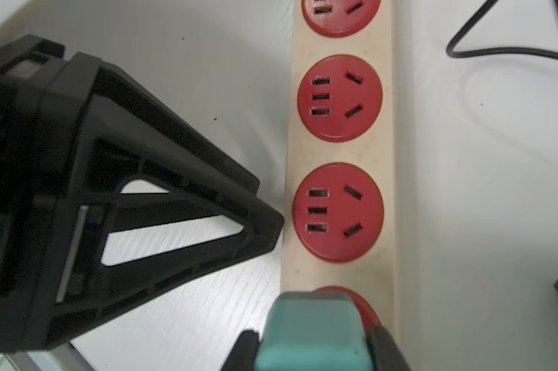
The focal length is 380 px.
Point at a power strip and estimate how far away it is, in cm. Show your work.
Location: (339, 229)
Endpoints: (291, 101), (393, 101)
Apparent span = 393 - 291 = 102 px
True span ≈ 4.5 cm
Distance from the camera = focal length * true span / apparent span = 380 * 4.5 / 102 = 16.8 cm
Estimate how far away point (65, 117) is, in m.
0.095
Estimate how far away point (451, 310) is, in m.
0.164
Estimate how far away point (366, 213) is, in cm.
15.4
